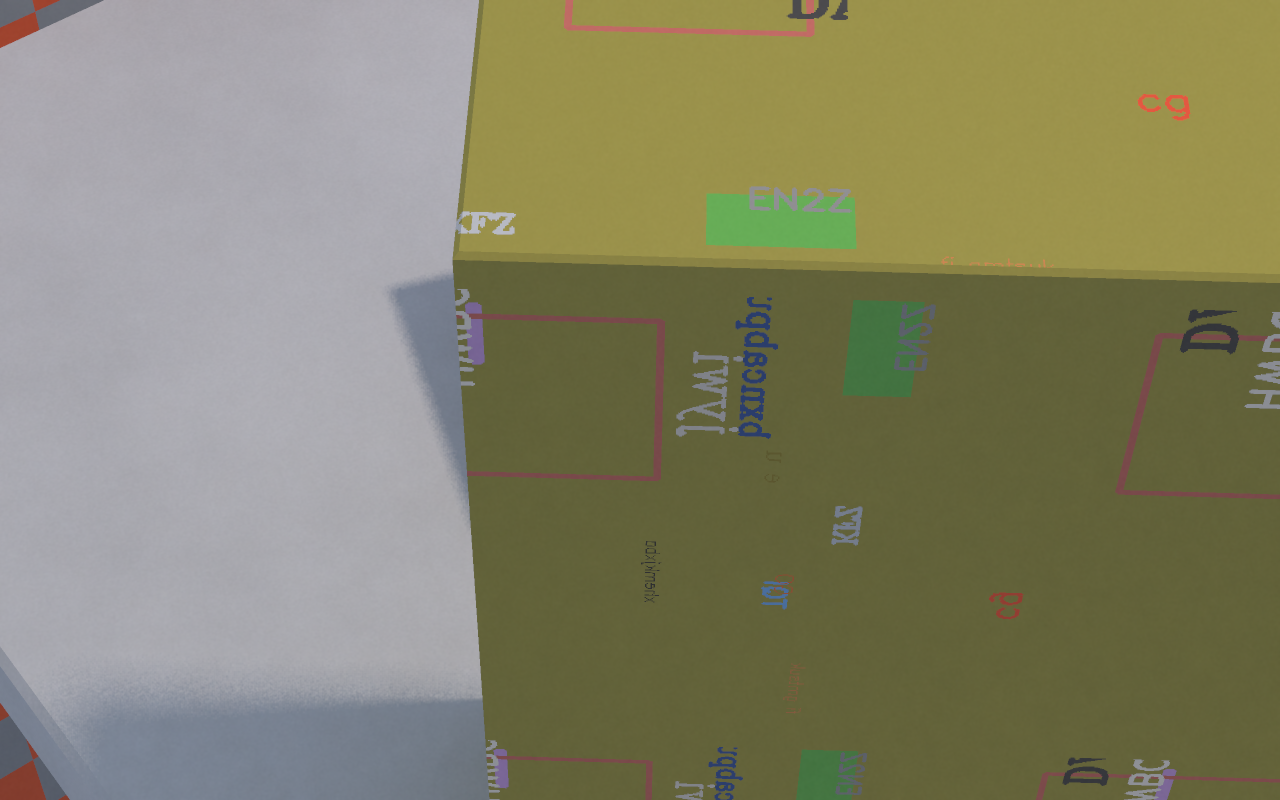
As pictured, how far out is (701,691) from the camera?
0.392 m

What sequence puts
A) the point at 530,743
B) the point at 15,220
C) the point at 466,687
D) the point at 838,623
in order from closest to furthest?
1. the point at 838,623
2. the point at 530,743
3. the point at 466,687
4. the point at 15,220

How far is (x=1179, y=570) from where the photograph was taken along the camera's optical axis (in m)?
0.364

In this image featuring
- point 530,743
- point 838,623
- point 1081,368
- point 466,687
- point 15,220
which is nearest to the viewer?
point 1081,368

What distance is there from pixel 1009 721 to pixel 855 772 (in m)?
0.028

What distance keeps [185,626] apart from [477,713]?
0.211 feet

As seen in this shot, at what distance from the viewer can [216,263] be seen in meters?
0.581

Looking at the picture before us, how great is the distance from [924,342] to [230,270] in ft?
0.938

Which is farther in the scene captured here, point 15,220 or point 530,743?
point 15,220

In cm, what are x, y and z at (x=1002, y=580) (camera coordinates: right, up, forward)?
(5.3, -2.6, 36.7)

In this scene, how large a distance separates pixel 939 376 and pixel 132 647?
237 millimetres

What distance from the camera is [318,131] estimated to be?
609mm

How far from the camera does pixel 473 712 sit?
0.504m

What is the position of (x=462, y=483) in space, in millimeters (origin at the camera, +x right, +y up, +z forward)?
(-38, -18, 540)

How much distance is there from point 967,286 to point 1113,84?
41 millimetres

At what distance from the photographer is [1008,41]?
343mm

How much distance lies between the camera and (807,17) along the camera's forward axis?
0.345m

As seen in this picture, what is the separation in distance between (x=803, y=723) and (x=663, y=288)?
4.12 inches

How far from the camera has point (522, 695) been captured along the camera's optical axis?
0.394 m

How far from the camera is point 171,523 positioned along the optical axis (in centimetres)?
53.3

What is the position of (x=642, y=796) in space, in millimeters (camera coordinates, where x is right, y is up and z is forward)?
(0, -66, 417)

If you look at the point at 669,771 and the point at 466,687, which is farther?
the point at 466,687
